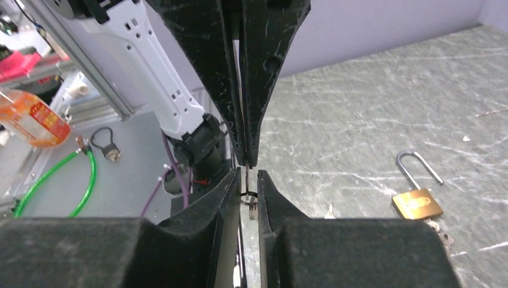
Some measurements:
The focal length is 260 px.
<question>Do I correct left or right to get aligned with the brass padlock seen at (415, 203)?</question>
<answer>right</answer>
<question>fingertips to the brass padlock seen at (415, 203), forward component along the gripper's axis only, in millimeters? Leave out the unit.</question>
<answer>106</answer>
